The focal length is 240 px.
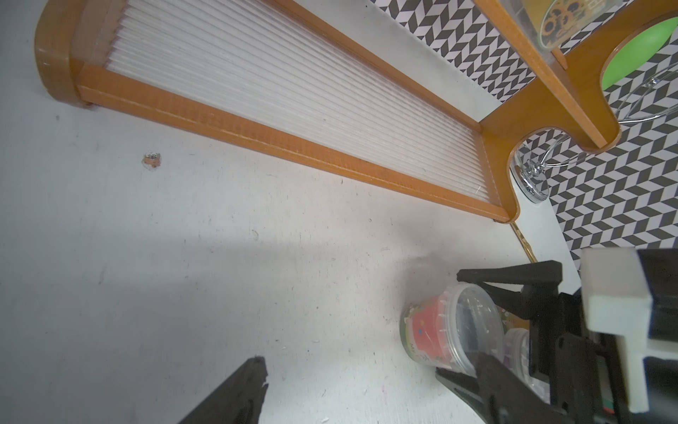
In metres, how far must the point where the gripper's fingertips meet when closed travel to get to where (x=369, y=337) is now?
0.118

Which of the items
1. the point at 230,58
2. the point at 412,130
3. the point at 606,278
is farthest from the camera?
the point at 412,130

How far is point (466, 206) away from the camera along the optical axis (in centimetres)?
33.7

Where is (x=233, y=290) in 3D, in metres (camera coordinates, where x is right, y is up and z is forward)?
(-0.085, -0.040, 0.160)

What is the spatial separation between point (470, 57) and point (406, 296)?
0.573m

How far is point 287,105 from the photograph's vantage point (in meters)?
0.233

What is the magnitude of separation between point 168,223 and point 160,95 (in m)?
0.080

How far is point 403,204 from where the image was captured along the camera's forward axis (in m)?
0.290

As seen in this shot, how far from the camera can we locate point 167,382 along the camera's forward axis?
0.128 m

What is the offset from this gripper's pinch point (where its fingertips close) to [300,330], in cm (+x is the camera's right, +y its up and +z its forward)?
(-4.4, -2.1, 8.0)

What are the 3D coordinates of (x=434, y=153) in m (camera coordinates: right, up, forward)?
(0.114, 0.105, 0.360)

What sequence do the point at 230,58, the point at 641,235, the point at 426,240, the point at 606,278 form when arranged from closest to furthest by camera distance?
the point at 606,278, the point at 230,58, the point at 426,240, the point at 641,235

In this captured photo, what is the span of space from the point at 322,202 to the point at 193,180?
10.2 cm

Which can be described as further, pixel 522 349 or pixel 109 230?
pixel 522 349

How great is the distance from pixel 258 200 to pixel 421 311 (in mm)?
163

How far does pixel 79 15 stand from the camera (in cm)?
13.1

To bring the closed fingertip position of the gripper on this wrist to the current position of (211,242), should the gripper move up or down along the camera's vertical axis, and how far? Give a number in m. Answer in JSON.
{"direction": "up", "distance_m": 0.041}

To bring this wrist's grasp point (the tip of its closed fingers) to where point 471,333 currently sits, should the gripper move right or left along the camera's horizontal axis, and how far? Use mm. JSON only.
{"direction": "right", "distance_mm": 90}

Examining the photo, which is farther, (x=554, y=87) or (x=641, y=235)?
(x=641, y=235)

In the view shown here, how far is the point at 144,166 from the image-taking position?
0.508 feet

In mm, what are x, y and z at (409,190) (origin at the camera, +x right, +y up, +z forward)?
(59, 42, 282)

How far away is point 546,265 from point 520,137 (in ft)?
0.908

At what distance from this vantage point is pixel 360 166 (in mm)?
244

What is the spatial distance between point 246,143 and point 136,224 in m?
0.087

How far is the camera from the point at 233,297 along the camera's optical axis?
0.159 meters

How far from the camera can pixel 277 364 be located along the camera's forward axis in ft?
0.524

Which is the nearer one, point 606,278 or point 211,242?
point 606,278
